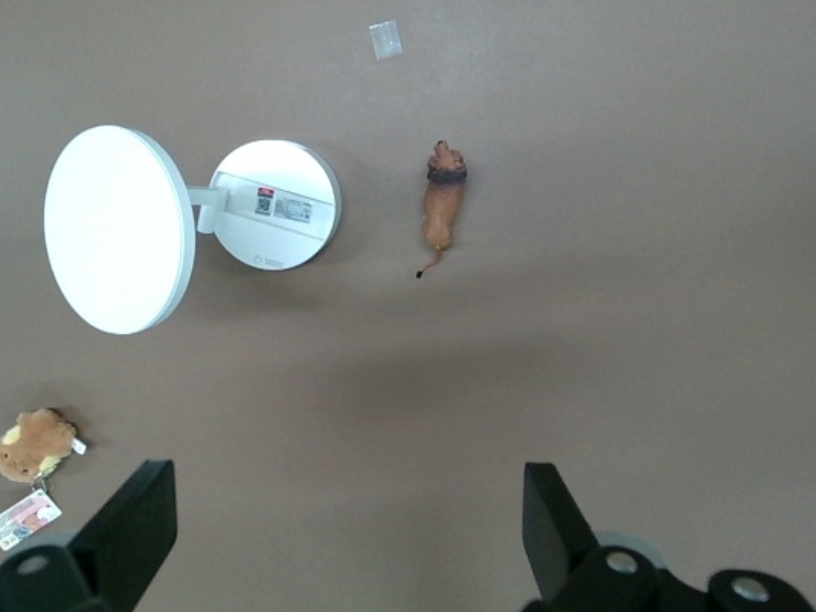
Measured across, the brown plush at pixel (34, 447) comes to 77 mm.
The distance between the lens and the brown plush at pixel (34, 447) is 582 mm.
